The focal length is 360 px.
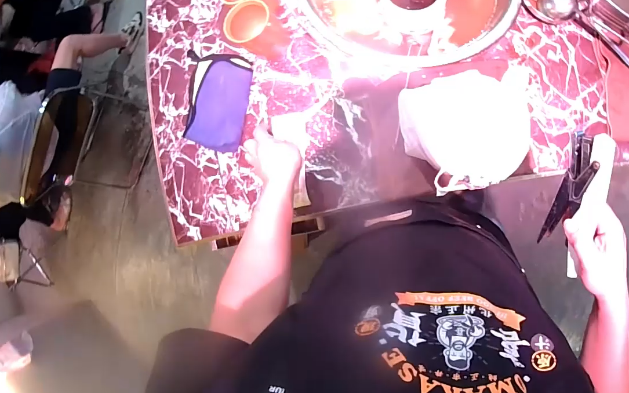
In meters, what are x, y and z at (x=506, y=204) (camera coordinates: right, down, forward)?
(0.722, 0.012, 1.215)

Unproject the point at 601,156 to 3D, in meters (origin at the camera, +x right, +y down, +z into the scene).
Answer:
(0.274, -0.052, 0.264)

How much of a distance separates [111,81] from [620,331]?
2.17 meters

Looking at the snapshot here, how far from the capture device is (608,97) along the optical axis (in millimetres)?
485

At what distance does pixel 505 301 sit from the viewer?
0.28 meters

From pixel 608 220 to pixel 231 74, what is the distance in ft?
2.19

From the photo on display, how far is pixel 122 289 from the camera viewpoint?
162.9 centimetres

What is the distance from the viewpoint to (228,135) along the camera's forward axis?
666 millimetres

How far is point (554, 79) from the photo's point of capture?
20.63 inches

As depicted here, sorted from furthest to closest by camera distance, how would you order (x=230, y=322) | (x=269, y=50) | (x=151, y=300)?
(x=151, y=300)
(x=269, y=50)
(x=230, y=322)

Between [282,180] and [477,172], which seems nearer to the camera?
[477,172]

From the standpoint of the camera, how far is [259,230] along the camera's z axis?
1.608 ft

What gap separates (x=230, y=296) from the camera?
0.43 metres

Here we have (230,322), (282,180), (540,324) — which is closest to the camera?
(540,324)

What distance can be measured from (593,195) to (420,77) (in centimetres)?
37.6

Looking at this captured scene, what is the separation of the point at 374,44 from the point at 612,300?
0.61 metres

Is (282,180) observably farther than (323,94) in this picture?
No

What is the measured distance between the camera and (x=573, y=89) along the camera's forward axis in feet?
1.69

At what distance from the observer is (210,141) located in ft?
2.24

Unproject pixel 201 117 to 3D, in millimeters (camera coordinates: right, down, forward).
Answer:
(-230, -163, 689)

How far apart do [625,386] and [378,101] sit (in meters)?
0.59

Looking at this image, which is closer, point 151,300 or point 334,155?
point 334,155

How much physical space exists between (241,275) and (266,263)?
0.119 feet
